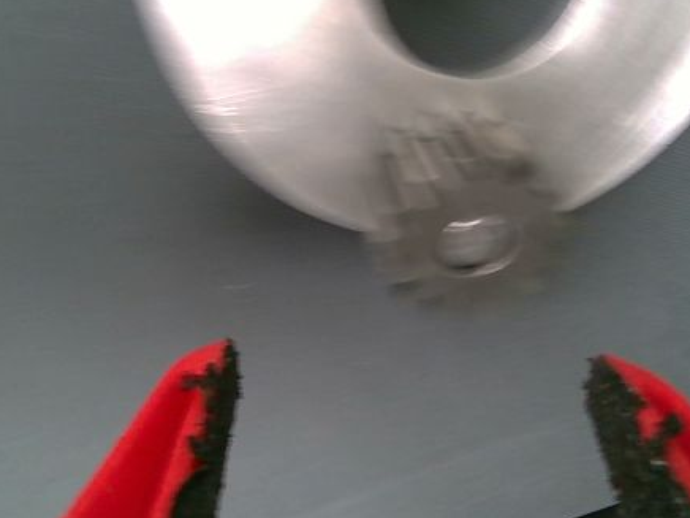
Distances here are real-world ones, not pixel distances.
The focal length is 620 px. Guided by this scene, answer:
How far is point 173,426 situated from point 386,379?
12.1cm

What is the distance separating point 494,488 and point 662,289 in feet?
0.316

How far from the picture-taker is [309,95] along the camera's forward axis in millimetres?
132

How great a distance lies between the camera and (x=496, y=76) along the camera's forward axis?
13.4 centimetres

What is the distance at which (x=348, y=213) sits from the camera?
150 mm

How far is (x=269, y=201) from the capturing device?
0.153m

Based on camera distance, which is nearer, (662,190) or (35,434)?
(662,190)

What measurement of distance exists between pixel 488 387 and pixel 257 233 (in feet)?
0.308

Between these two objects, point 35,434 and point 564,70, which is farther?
point 35,434

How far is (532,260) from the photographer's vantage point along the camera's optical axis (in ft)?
0.441

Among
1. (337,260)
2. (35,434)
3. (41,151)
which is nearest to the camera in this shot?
(41,151)

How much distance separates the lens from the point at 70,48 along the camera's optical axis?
127mm

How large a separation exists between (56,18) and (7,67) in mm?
16

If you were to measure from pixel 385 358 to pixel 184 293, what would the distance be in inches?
2.46

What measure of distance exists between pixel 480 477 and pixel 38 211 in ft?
0.559

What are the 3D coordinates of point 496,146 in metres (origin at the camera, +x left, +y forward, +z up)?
(-0.035, 0.139, 0.026)

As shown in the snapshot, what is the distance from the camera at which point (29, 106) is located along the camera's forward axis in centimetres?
13.3

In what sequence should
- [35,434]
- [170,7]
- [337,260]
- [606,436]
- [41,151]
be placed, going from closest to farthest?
1. [606,436]
2. [170,7]
3. [41,151]
4. [337,260]
5. [35,434]

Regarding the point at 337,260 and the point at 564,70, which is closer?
the point at 564,70

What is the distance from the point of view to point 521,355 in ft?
0.637

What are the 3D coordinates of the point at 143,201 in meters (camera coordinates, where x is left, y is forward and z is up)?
(0.049, 0.149, 0.014)

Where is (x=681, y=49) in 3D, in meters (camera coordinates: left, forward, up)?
(-0.077, 0.136, 0.048)

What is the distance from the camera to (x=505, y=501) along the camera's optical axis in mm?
235
